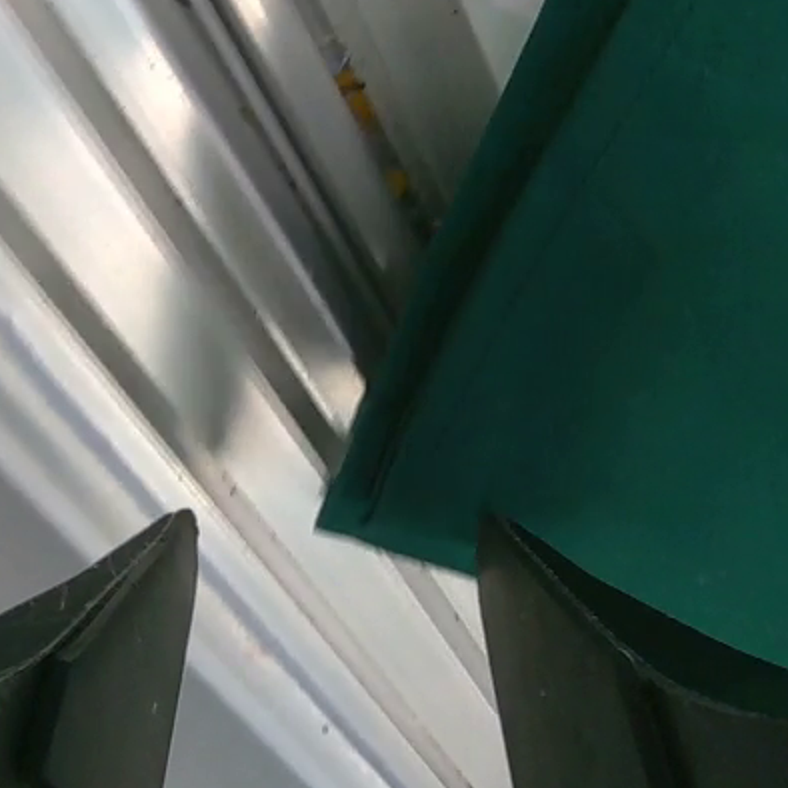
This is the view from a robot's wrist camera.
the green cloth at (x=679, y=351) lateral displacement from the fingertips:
Right by 5.4 cm
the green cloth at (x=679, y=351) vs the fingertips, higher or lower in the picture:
Higher
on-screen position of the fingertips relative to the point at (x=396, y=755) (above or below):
Above
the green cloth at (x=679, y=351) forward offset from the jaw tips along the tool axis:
0.7 cm
